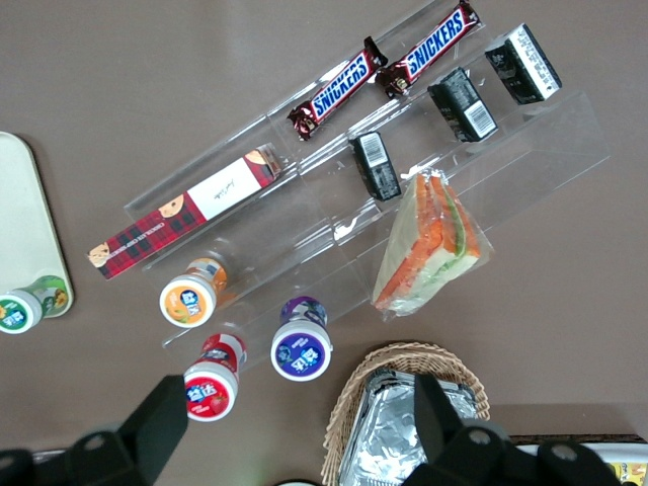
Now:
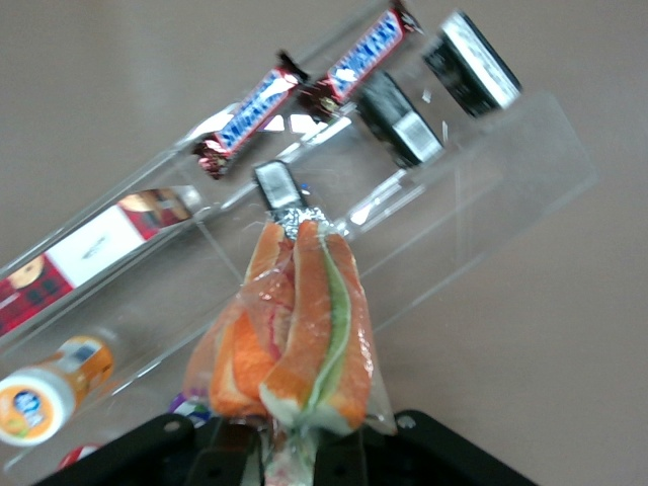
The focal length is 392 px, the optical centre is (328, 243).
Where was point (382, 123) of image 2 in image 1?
[454, 106]
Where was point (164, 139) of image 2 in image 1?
[259, 103]
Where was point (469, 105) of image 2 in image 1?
[518, 94]
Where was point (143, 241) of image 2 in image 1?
[259, 187]
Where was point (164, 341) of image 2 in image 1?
[250, 268]
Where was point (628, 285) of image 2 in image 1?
[623, 243]
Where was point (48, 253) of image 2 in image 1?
[187, 193]
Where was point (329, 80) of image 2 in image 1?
[405, 64]
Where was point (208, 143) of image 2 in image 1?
[304, 110]
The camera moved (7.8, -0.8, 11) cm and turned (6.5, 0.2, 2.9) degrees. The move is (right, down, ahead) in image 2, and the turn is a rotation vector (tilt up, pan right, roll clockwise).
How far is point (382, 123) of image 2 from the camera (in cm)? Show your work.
Same point in image 1: (454, 106)
Lens distortion: small
Without the rotation = (454, 106) rotated by (-6.5, -0.2, -2.9) degrees = (443, 148)
Parallax in x = 443 − 382 = 61 px
Pixels from centre = 443 − 328 = 115 px
Depth = (focal length × move right − pixels from centre × move ahead) ÷ parallax = (392 × 7.8 − 115 × 11) ÷ 61 = (3057.6 − 1265) ÷ 61 = 1792.6 ÷ 61 = 29.4 cm
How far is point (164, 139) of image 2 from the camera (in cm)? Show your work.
Same point in image 1: (259, 103)
Lens distortion: small
Without the rotation = (259, 103) rotated by (-6.5, -0.2, -2.9) degrees = (254, 155)
Parallax in x = 254 − 164 = 90 px
Pixels from centre = 254 − 328 = -74 px
Depth = (focal length × move right − pixels from centre × move ahead) ÷ parallax = (392 × 7.8 − (-74) × 11) ÷ 90 = (3057.6 − (-814)) ÷ 90 = 3871.6 ÷ 90 = 43.0 cm
